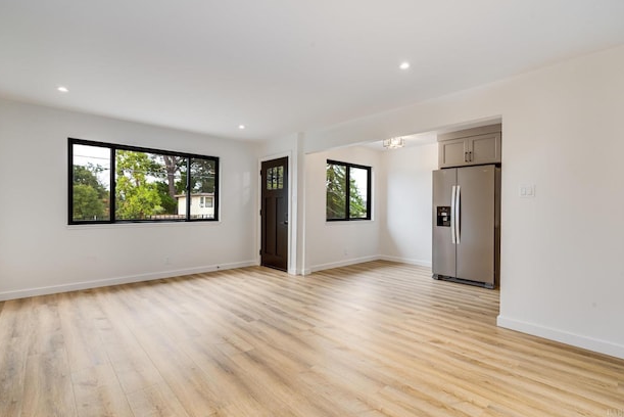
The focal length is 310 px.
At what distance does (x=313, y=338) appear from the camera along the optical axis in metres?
2.89

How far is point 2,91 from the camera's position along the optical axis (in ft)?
12.1

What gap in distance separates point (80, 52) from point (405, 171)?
18.9 feet

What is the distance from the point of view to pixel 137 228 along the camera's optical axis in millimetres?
5040

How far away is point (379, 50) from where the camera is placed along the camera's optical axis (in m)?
2.61

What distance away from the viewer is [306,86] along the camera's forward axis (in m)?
3.40

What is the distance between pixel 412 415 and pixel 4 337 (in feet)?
11.6

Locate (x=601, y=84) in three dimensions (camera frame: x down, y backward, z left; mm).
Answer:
(-1042, -2608, -2429)

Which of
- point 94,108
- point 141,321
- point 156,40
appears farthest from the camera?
point 94,108

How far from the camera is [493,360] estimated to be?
8.09 ft

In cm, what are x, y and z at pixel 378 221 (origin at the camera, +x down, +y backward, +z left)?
(30, -728, -155)

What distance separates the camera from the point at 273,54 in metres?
2.70

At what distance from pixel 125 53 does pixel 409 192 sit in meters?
5.56

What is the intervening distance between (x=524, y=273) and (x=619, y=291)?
26.4 inches

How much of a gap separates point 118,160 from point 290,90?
314cm

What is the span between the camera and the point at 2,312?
11.7 ft

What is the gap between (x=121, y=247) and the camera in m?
4.89

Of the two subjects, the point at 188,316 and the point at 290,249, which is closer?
the point at 188,316

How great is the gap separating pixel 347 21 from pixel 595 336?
10.7 ft

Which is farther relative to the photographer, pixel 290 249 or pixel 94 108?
pixel 290 249

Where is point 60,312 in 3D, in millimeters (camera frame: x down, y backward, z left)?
(1174, -3573, 2842)

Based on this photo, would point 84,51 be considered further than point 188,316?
No

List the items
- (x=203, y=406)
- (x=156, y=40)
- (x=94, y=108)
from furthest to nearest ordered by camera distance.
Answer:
(x=94, y=108) > (x=156, y=40) > (x=203, y=406)
